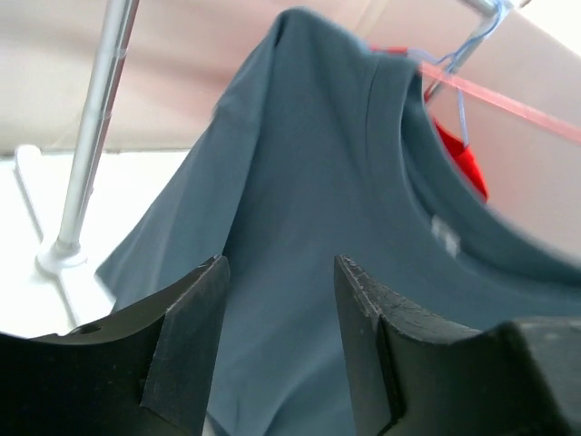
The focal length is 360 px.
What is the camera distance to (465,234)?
24.0cm

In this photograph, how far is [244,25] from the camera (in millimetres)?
604

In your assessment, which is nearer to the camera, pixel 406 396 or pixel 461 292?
pixel 406 396

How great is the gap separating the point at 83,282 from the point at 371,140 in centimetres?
40.7

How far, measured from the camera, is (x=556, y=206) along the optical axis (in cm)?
61.5

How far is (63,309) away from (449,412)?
19.84 inches

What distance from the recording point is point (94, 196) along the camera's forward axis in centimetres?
56.1

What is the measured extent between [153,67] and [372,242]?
1.642 ft

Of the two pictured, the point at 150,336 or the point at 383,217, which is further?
the point at 383,217

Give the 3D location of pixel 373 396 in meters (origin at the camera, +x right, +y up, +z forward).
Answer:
(0.018, -0.038, 0.077)

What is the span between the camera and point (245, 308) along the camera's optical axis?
28.7cm

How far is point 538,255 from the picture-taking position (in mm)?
229

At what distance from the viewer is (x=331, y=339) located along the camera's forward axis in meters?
0.266

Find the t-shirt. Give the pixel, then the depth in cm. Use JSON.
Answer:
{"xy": [309, 182], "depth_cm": 25.9}

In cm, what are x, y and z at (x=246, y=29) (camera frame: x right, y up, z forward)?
(-8.1, 33.6, 61.2)

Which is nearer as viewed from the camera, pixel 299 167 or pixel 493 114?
pixel 299 167

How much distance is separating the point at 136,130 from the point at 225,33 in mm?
238

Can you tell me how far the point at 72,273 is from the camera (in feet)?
1.471
